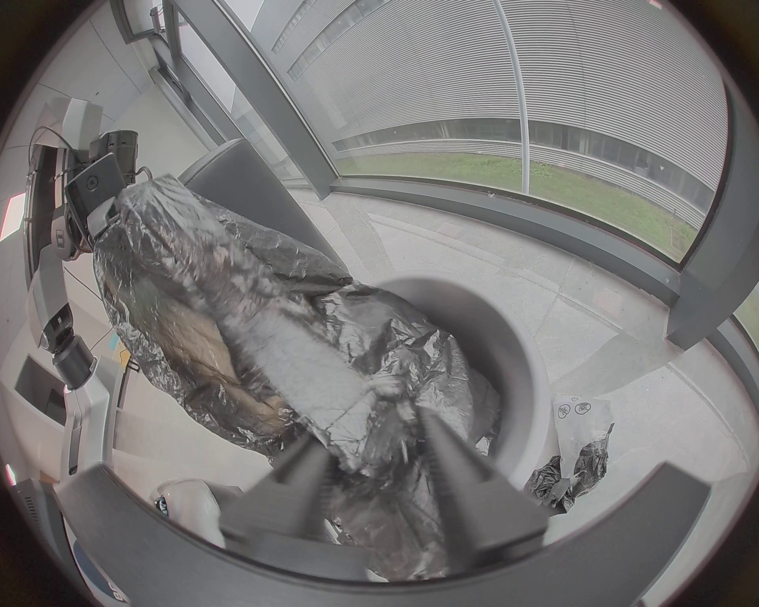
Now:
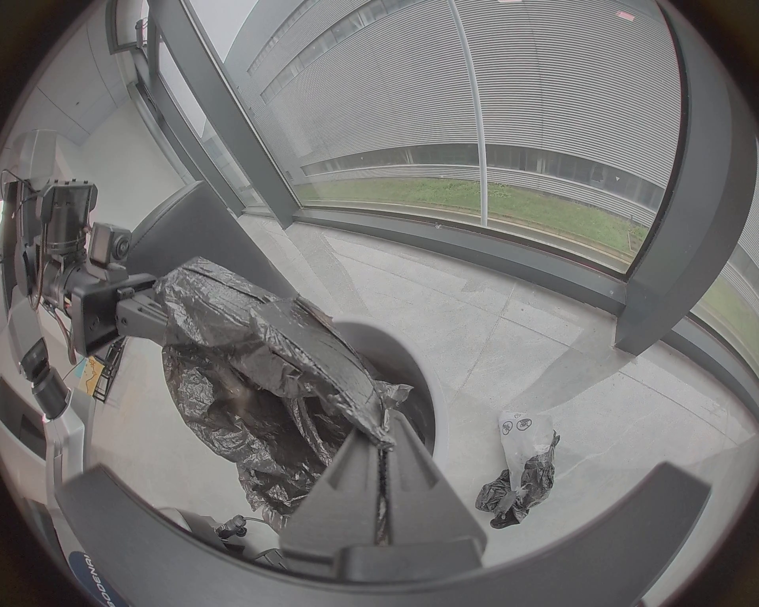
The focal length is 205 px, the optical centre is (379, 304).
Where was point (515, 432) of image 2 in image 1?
[572, 416]
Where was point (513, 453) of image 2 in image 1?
[568, 438]
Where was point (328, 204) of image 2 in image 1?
[368, 174]
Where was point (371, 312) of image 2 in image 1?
hidden
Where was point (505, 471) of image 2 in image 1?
[556, 457]
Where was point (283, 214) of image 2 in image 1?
[321, 184]
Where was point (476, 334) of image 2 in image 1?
[531, 310]
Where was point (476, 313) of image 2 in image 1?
[532, 288]
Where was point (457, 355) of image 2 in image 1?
hidden
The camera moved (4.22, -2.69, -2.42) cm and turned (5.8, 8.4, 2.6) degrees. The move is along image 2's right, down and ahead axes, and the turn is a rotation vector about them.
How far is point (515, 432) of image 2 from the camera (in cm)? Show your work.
In image 1: (572, 416)
Lens distortion: too large to triangulate
Depth by eye ≈ 24.0 cm
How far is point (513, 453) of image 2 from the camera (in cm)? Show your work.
In image 1: (568, 438)
Lens distortion: too large to triangulate
Depth by eye ≈ 22.6 cm
